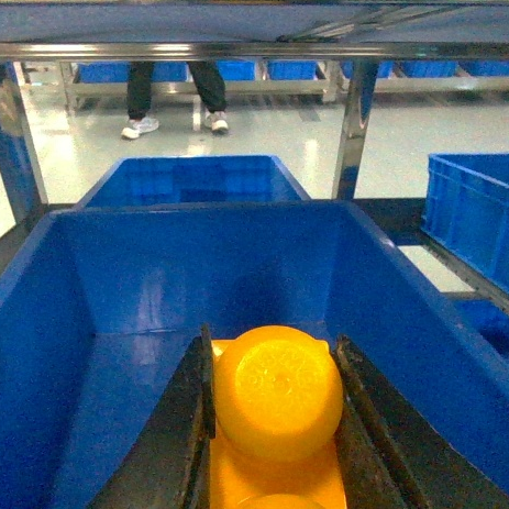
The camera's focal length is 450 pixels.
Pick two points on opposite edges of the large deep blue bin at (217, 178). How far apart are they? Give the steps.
Physical size ≈ 33.6 cm
Edge pixels: (98, 183), (293, 176)
Size in the image = √((293 - 98)² + (183 - 176)²) = 195 px
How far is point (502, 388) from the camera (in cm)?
26.1
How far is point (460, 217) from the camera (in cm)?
82.6
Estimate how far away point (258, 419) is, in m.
0.081
